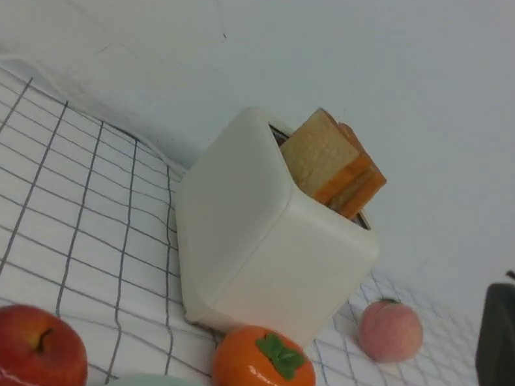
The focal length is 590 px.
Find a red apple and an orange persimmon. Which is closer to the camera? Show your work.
Red apple: pixel (12, 356), depth ≈ 30.5 cm
Orange persimmon: pixel (263, 369), depth ≈ 46.9 cm
Depths: 30.5 < 46.9
Closer to the camera: red apple
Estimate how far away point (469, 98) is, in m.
0.860
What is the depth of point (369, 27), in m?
0.785
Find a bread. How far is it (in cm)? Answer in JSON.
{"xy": [327, 162], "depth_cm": 53.2}
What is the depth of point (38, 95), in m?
0.704
